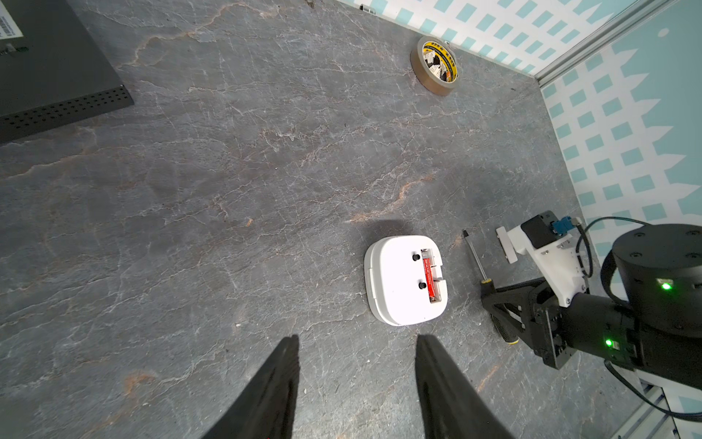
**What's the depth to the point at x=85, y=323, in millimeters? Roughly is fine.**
about 181 millimeters

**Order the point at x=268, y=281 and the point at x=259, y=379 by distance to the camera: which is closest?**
the point at x=259, y=379

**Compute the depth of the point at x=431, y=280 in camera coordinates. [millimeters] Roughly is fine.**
about 283 millimeters

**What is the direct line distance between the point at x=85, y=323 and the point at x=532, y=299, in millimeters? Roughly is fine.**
about 427 millimeters

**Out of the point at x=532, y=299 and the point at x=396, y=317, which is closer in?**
the point at x=396, y=317

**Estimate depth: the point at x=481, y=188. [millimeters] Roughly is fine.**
about 424 millimeters

